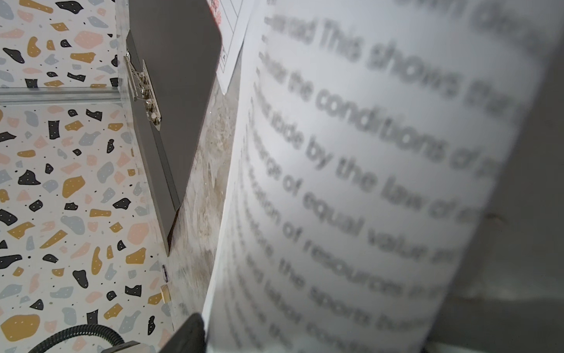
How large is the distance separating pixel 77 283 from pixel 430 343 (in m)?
0.86

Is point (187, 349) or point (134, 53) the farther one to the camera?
point (134, 53)

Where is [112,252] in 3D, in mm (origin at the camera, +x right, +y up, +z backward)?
(-469, -196, -741)

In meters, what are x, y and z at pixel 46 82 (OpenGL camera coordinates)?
(-0.635, 0.238, -0.727)

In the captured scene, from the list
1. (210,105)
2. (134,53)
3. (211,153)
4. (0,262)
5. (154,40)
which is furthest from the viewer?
(0,262)

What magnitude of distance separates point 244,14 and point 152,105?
0.29 meters

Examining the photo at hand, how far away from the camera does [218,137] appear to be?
196 mm

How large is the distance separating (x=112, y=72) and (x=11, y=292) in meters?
0.57

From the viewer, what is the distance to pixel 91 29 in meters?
0.63

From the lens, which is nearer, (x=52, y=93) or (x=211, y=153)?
(x=211, y=153)

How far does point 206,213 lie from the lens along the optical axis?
0.26 metres

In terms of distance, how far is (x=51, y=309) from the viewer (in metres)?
0.66

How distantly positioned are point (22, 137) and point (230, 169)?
2.779 ft

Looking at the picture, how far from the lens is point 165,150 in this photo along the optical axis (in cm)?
36.3

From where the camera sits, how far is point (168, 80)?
28.5cm

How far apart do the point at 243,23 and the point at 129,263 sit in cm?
79.8

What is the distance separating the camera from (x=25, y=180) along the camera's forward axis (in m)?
0.70

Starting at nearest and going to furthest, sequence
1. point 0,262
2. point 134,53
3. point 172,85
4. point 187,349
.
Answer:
point 187,349 < point 172,85 < point 134,53 < point 0,262

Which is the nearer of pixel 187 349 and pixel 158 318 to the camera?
pixel 187 349

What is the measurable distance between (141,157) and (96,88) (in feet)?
1.15

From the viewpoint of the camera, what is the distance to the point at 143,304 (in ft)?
2.43

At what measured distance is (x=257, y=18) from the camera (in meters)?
0.12

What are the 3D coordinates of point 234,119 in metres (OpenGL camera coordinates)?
(-0.030, 0.034, -0.168)
